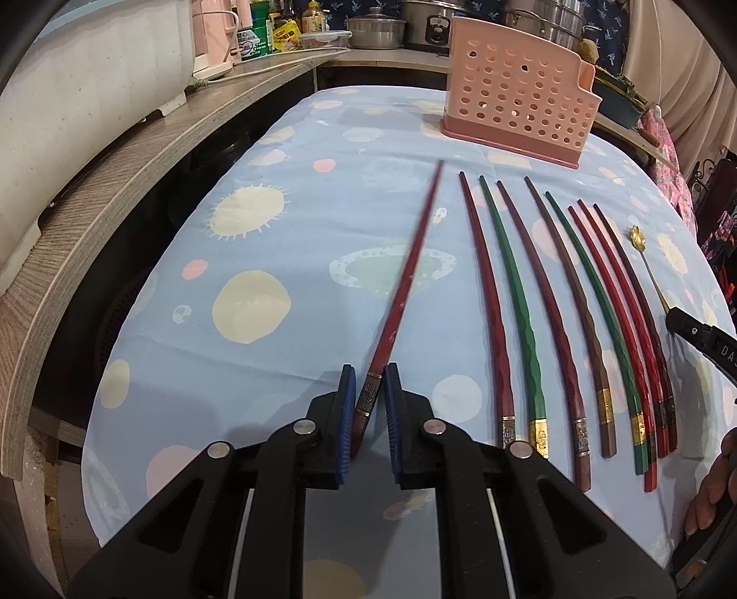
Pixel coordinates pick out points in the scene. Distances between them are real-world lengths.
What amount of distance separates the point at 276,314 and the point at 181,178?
470 millimetres

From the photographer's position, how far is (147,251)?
17.10 inches

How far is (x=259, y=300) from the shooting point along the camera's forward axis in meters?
0.152

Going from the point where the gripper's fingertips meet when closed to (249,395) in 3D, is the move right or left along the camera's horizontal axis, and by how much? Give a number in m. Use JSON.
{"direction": "left", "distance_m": 0.057}

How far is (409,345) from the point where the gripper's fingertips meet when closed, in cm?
2.4

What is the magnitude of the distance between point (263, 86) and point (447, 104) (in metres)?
0.218

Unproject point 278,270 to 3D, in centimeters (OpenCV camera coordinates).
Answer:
(-5.5, -1.7, 16.4)

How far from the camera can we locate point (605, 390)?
112 mm

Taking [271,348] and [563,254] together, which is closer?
[271,348]

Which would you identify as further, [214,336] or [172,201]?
[172,201]

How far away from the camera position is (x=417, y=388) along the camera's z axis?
0.125 metres

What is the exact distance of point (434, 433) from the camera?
0.071 metres

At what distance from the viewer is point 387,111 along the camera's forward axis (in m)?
0.316

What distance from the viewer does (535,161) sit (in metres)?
0.249

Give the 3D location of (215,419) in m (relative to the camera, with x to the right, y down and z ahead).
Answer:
(-0.075, 0.058, 0.114)

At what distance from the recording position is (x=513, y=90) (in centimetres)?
20.7

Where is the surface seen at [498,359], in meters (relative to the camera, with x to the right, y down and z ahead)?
(0.065, 0.031, 0.130)

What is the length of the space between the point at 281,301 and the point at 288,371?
42 millimetres

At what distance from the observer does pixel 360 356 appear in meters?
0.134

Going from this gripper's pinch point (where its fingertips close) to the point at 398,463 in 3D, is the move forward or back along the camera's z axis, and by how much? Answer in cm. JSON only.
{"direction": "back", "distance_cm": 6.5}

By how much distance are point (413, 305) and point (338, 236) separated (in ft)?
0.223

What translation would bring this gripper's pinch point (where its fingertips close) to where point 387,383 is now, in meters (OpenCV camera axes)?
(0.007, -0.001, -0.022)

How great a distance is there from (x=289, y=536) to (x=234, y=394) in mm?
99

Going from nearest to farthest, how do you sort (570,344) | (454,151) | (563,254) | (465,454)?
(465,454) < (570,344) < (563,254) < (454,151)

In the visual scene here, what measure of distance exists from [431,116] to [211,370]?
37.0 cm

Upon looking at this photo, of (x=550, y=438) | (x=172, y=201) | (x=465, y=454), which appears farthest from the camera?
(x=172, y=201)

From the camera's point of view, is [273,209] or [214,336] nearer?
[214,336]
